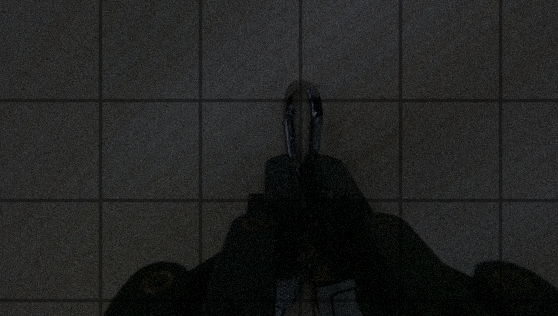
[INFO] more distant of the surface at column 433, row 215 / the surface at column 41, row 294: The surface at column 41, row 294
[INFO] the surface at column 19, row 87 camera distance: 121 millimetres
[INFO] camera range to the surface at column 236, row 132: 115 millimetres
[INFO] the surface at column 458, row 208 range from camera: 111 millimetres
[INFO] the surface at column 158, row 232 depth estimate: 123 millimetres
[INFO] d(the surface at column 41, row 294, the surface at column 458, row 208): 187 millimetres
